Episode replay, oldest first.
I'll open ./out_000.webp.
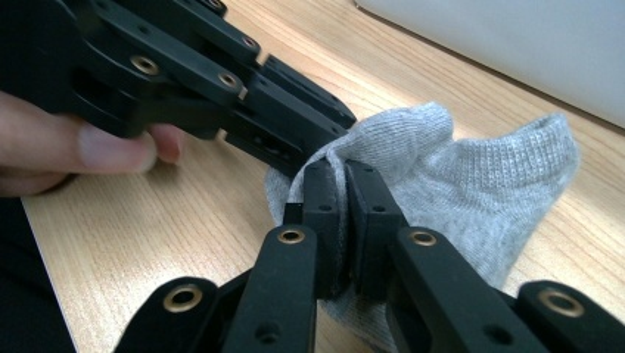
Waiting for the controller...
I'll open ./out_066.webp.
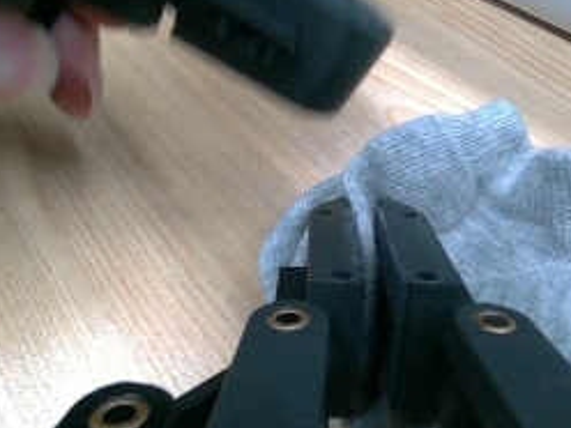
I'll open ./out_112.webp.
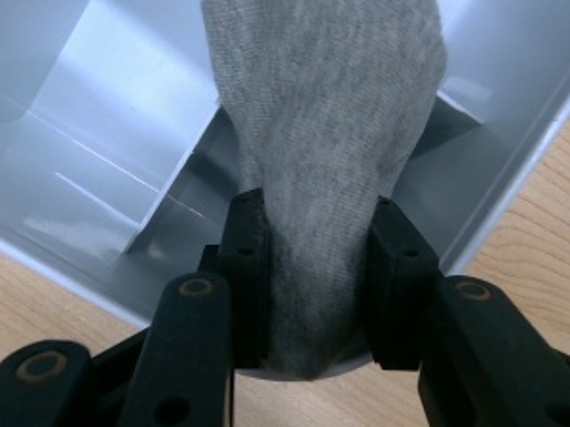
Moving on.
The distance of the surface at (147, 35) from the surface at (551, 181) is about 6.7 inches.
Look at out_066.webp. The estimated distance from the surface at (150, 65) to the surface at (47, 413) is 4.6 inches.
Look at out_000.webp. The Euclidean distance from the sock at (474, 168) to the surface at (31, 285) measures 6.6 inches.
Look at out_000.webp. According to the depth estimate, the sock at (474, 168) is 3.8 inches from the camera.
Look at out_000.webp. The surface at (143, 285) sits 4.5 inches from the camera.
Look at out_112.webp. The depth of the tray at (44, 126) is 5.7 inches.
